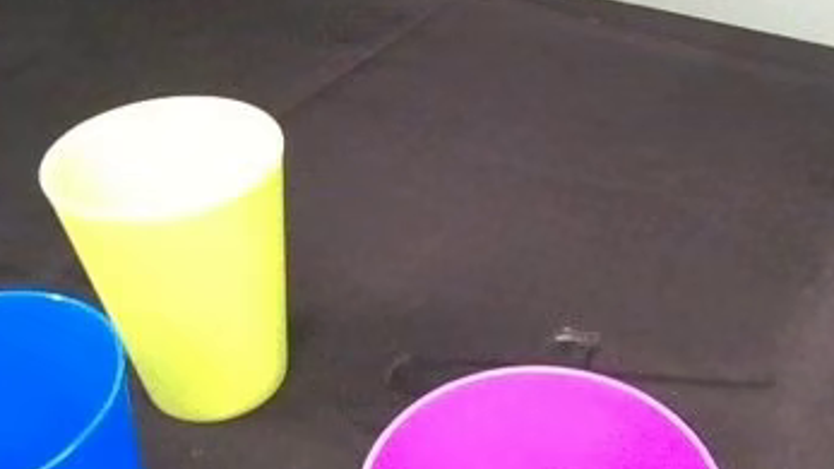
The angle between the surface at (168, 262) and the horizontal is 83 deg.
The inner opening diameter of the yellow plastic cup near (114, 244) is 5.9 cm.
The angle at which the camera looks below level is 35 deg.
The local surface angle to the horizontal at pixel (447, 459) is 85 deg.
